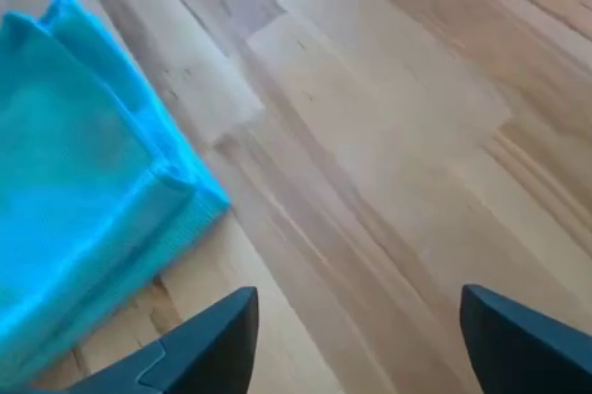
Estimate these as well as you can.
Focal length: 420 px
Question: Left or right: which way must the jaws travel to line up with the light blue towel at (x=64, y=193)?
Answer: Left.

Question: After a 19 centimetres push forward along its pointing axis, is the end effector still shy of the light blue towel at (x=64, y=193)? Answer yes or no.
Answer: No.

